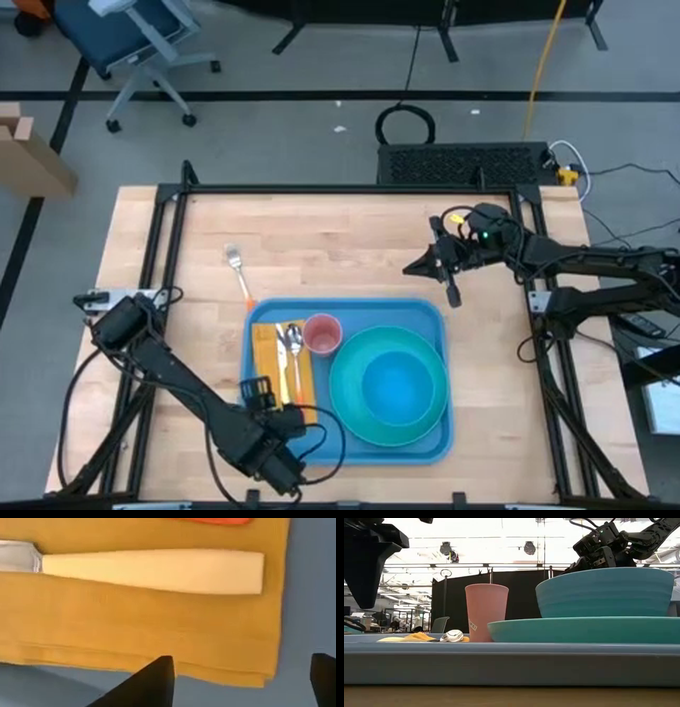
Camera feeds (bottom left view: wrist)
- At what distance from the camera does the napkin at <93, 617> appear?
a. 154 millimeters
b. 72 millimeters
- a
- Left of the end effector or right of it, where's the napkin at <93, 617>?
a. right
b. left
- b
